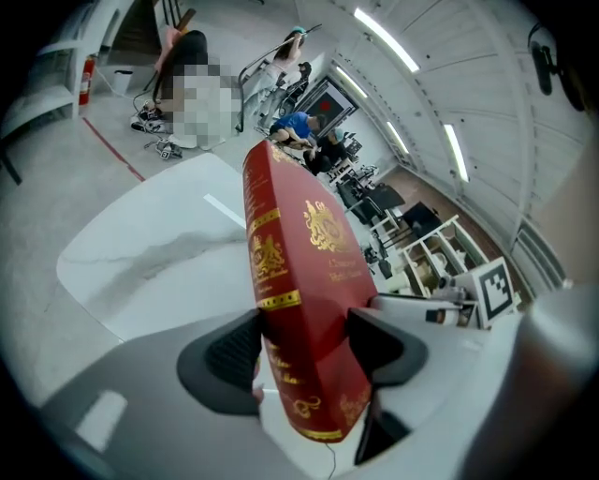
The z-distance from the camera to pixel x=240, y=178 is 0.41 metres.
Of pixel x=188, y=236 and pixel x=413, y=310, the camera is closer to pixel x=413, y=310.
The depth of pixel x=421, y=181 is 3.84 metres.
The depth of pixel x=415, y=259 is 2.86 metres.
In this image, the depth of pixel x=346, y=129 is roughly 4.41 metres.
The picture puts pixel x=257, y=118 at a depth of 2.54 metres.
